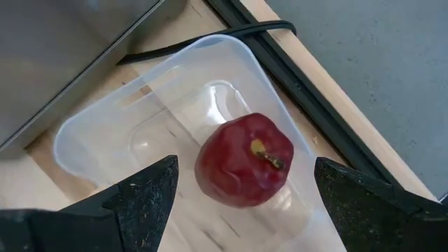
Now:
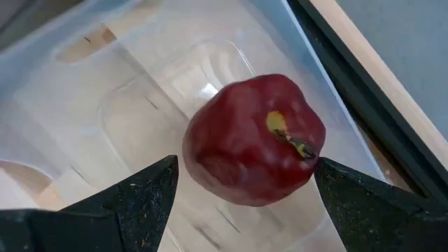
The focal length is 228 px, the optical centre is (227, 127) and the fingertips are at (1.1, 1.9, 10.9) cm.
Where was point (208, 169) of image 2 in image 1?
[218, 185]
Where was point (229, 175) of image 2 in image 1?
[231, 187]
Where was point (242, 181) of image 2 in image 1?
[238, 189]
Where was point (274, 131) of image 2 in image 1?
[257, 153]
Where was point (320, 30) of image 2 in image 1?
[296, 76]
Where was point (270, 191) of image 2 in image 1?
[258, 194]
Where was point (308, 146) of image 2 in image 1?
[280, 160]
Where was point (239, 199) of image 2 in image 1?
[238, 203]
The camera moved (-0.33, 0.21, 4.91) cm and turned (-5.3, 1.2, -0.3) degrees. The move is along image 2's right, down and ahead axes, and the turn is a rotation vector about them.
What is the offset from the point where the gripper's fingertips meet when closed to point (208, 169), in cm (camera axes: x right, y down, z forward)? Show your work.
In image 1: (218, 185)
Lens distortion: small, but the shift is too small to rely on once the turn is undone
Depth ≈ 11.0 cm
Right of the camera = (x - centre x) × depth / focal length = (208 - 227) × 11.0 / 228 = -0.9 cm
Down from the camera = (y - centre y) × depth / focal length = (169 - 127) × 11.0 / 228 = 2.0 cm
From the fingertips = (right, down, depth) - fingertips = (-0.9, 2.0, 11.0) - (1.1, 1.9, 10.9) = (-2.0, 0.1, 0.1) cm
Between the fingers? maybe
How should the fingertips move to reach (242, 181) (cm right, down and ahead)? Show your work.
In image 1: (238, 189)
Lens distortion: small
Without the rotation = (238, 189) rotated by (5.3, -1.2, 0.3) degrees = (233, 167)
Parallax in y = 167 - 181 = -14 px
Pixels from centre = 167 - 127 = 40 px
Depth = (focal length × move down - pixels from centre × move ahead) / parallax = (228 × 0.21 - 40 × 4.91) / (-14) = (47.88 - 196.4) / (-14) = -148.52 / (-14) = 10.6 cm
Right of the camera = (x - centre x) × depth / focal length = (242 - 227) × 10.6 / 228 = 0.7 cm
Down from the camera = (y - centre y) × depth / focal length = (181 - 127) × 10.6 / 228 = 2.5 cm
From the fingertips = (right, down, depth) - fingertips = (0.7, 2.5, 10.6) - (1.1, 1.9, 10.9) = (-0.4, 0.6, -0.3) cm
Between the fingers? yes
